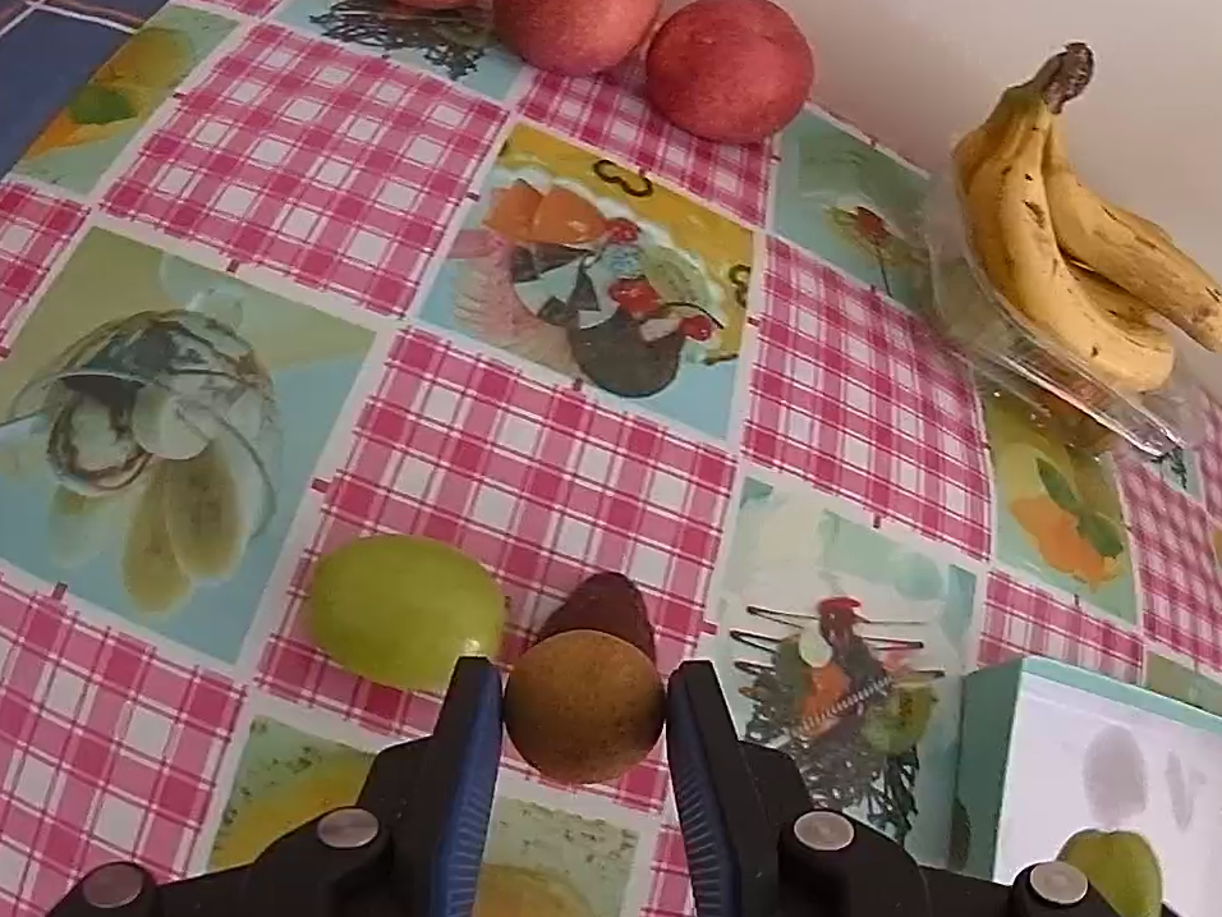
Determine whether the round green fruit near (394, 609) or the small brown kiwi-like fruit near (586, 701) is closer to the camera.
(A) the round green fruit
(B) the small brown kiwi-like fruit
(B) the small brown kiwi-like fruit
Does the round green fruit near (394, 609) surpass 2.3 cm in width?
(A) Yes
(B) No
(A) Yes
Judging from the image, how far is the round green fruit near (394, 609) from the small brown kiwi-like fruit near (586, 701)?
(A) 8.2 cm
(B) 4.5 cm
(A) 8.2 cm
